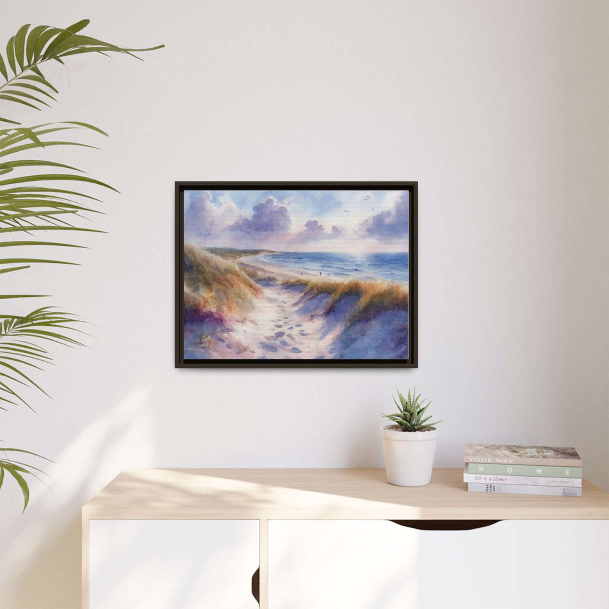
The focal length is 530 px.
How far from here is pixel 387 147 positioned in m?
1.79

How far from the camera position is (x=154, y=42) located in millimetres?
1784

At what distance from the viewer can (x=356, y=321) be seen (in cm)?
178

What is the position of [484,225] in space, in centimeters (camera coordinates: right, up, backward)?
(60, 26, -179)

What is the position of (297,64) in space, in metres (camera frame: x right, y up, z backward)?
(-0.02, 0.80, -1.78)

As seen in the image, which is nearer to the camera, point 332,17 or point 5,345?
point 5,345

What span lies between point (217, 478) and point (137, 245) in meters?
0.80

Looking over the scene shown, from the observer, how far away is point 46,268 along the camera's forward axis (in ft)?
5.83

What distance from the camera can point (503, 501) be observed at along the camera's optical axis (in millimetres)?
1437

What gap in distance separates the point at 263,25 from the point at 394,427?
4.54ft

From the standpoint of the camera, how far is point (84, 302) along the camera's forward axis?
1.78 m

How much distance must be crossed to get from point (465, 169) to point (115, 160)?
117 centimetres

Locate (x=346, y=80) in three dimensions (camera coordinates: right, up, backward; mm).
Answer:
(141, 750, -1784)

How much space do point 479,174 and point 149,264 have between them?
3.77 feet

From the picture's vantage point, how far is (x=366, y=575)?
1.37m

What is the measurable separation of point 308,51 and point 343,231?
611 mm

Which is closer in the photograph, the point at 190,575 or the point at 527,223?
the point at 190,575

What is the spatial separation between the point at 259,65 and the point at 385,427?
1252mm

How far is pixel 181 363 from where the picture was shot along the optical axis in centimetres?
177

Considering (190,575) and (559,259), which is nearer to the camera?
(190,575)

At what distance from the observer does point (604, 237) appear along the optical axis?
1781 mm
